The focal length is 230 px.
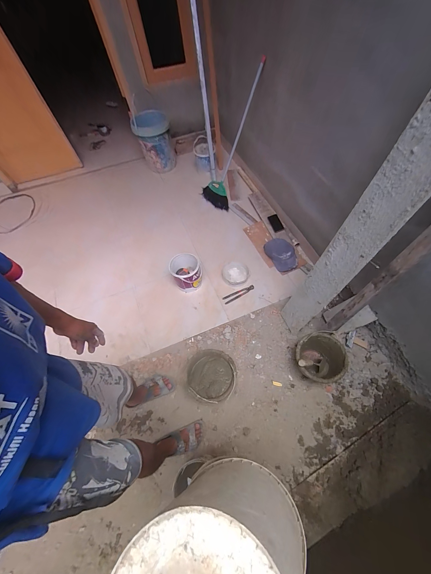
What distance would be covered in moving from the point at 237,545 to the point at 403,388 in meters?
1.151

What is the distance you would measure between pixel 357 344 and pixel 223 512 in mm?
1159

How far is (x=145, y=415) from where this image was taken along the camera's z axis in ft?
3.537

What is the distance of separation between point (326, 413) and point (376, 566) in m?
0.500

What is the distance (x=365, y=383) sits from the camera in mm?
1029

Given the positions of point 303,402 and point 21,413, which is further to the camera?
point 303,402

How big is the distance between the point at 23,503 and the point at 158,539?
216 mm

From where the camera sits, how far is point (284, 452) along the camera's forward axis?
3.026 feet

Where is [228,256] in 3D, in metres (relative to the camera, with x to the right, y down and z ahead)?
(0.104, -0.198, 1.596)

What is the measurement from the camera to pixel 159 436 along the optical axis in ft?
3.254

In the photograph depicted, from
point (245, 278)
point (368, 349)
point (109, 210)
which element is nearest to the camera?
point (368, 349)

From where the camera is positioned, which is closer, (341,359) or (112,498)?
(112,498)

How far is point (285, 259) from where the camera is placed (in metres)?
1.444

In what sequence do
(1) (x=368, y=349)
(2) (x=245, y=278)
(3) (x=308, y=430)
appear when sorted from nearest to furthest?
(3) (x=308, y=430) → (1) (x=368, y=349) → (2) (x=245, y=278)

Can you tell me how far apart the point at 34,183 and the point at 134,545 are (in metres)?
2.497

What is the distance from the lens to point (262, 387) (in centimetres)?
108.4

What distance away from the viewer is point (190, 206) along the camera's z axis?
201.5 centimetres

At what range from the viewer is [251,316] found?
132.4 centimetres

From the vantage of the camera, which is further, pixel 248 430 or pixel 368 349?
pixel 368 349

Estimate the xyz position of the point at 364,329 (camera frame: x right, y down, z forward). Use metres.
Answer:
(0.831, 0.241, 1.162)

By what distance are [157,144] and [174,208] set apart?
0.462 m

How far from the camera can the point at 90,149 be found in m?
2.375

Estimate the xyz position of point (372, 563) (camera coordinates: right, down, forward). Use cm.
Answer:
(46.7, 82.1, 54.2)
